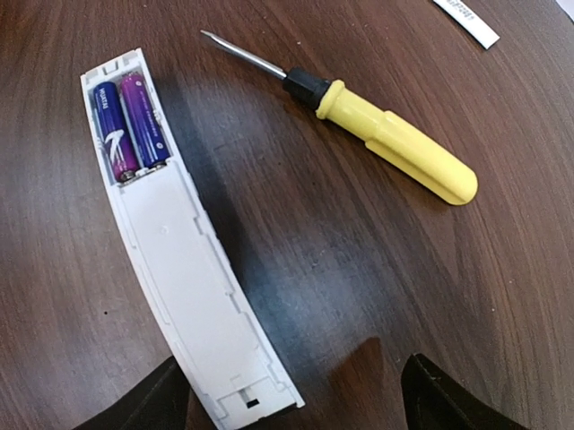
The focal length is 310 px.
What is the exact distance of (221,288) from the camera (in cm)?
8.9

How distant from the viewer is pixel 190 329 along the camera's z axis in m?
0.084

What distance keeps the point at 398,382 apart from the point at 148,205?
12.0 centimetres

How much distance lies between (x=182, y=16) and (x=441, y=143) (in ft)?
0.508

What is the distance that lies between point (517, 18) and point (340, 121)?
0.854 ft

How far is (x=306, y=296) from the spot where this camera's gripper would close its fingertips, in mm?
32

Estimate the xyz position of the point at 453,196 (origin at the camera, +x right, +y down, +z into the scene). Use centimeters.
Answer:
(7.3, -0.7, 12.3)

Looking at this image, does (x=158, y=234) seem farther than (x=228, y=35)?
No

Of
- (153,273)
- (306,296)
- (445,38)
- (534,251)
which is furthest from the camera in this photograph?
(445,38)

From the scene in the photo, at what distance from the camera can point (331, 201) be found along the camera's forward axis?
124mm

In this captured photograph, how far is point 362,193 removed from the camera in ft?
0.417

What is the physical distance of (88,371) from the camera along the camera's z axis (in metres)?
0.094

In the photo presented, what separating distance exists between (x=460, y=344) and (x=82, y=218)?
17.7 centimetres

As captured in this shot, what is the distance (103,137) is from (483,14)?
28.3 centimetres

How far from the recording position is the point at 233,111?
0.127m

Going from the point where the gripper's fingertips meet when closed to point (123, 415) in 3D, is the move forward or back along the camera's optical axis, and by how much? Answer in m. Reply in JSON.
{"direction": "back", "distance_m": 0.037}

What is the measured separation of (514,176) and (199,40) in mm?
190

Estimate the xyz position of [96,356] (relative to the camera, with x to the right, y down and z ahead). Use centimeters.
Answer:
(-7.8, 5.8, 9.6)

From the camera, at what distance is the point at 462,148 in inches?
5.58

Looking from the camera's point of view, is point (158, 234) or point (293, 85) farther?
point (293, 85)

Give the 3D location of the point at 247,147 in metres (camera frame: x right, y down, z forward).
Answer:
(-0.018, -0.027, 0.124)

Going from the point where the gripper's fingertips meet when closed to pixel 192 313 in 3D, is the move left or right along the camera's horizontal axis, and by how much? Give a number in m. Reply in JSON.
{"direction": "left", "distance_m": 0.031}

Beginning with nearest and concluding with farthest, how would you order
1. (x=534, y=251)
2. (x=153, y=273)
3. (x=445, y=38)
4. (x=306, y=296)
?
(x=153, y=273)
(x=306, y=296)
(x=534, y=251)
(x=445, y=38)

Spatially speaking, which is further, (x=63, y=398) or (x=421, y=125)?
(x=421, y=125)

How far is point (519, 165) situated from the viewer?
148 millimetres

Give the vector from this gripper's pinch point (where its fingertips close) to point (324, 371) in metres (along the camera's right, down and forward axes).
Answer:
(0.011, 0.008, 0.016)

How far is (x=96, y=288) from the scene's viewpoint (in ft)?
0.336
